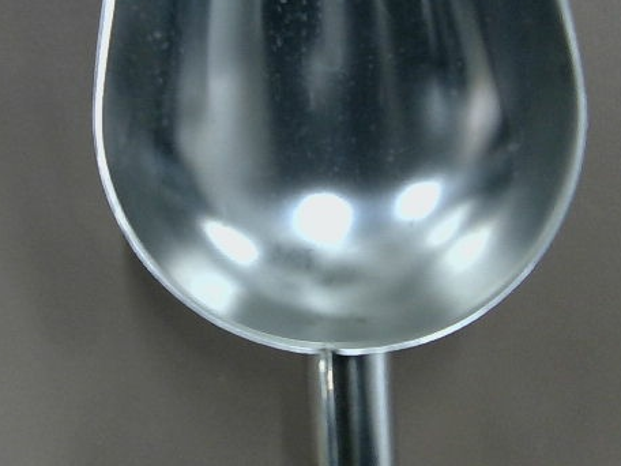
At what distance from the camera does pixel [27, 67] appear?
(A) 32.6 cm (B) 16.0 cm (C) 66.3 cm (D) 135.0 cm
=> (B) 16.0 cm
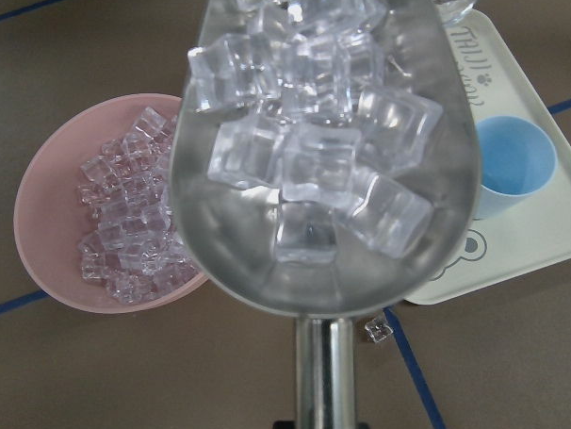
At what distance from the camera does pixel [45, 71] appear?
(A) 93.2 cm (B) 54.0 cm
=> (B) 54.0 cm
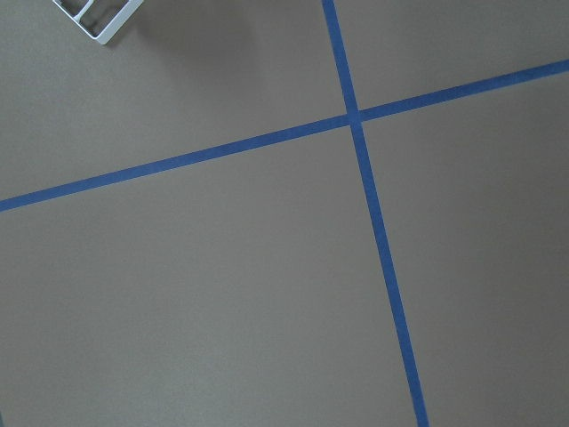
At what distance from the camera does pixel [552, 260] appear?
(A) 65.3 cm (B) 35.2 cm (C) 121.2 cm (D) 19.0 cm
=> (B) 35.2 cm
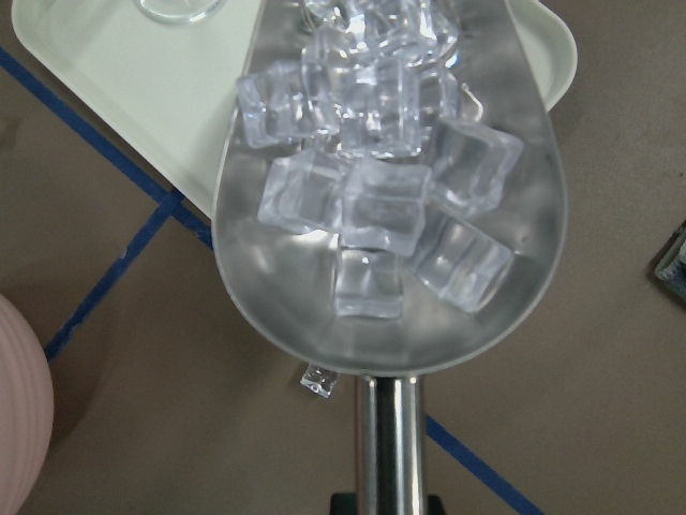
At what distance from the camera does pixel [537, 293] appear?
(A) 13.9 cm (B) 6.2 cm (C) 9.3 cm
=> (A) 13.9 cm
